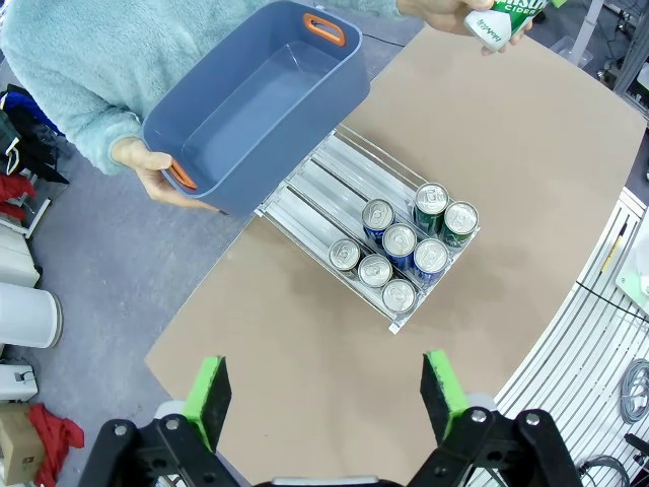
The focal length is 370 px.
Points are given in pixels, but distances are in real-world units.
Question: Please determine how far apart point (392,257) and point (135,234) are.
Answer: 1.836 meters

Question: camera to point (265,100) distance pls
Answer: 0.545 meters

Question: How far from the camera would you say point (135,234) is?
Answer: 1.920 meters

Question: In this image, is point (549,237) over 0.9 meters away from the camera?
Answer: No

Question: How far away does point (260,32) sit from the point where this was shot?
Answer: 0.521 meters

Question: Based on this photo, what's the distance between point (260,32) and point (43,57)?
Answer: 0.365 meters

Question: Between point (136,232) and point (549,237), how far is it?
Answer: 2.012 meters

